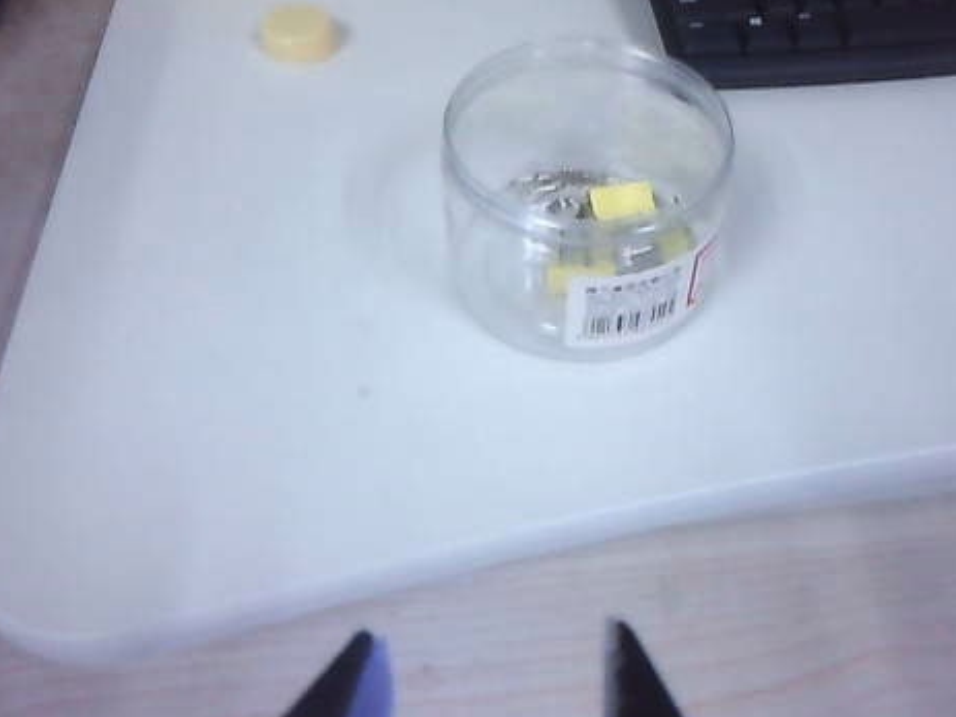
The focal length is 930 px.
left or right from the jaws to the yellow clip near (606, 199): right
lens-to-yellow clip near (606, 199) distance: 36 centimetres
the small beige disc depth along approach from the gripper tips: 36 centimetres
